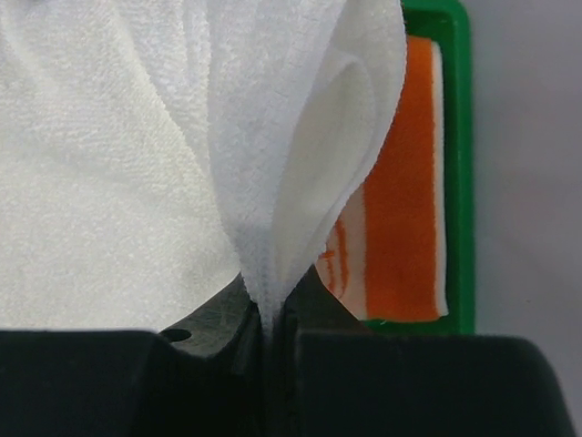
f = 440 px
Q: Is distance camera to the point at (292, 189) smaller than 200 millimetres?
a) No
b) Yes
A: b
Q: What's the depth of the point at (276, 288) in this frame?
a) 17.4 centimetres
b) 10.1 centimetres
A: b
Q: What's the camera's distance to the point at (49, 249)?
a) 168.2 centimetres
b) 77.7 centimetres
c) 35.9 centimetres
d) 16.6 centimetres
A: d
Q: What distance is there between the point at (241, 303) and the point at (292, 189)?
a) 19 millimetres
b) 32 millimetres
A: b
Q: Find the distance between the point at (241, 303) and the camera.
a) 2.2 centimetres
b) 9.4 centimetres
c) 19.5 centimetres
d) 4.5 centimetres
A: b
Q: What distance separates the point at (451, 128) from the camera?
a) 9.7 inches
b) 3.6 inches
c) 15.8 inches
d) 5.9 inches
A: a
